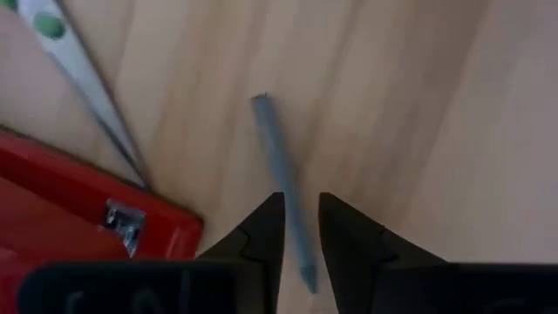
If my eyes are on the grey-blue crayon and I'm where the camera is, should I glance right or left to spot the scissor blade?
left

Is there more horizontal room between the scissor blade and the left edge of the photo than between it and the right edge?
no

